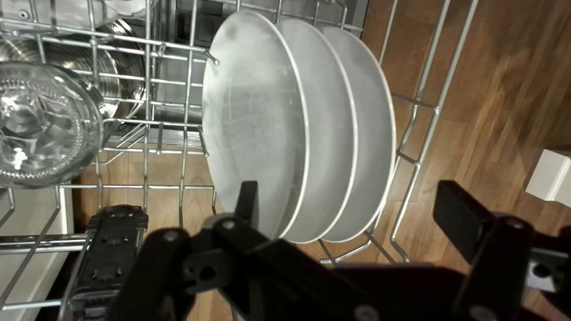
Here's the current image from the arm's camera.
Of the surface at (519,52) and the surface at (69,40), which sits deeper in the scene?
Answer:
The surface at (519,52)
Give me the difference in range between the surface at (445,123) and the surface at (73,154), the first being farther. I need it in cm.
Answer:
101.7 cm
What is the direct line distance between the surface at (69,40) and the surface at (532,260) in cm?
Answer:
36.8 cm
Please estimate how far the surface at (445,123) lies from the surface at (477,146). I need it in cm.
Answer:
20.3 cm
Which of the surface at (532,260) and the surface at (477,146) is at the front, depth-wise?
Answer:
The surface at (532,260)
